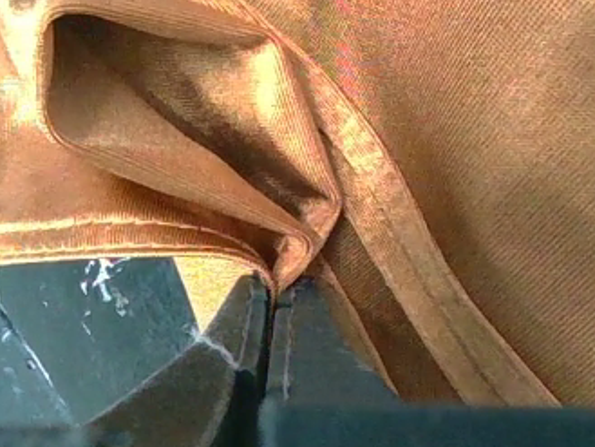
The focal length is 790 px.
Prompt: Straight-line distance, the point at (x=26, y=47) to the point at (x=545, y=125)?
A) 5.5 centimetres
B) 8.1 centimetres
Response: B)

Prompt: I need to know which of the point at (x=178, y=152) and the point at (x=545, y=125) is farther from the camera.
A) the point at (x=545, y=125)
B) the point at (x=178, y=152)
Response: B)

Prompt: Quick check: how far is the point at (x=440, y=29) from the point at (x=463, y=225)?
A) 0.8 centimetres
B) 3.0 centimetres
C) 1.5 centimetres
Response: B)

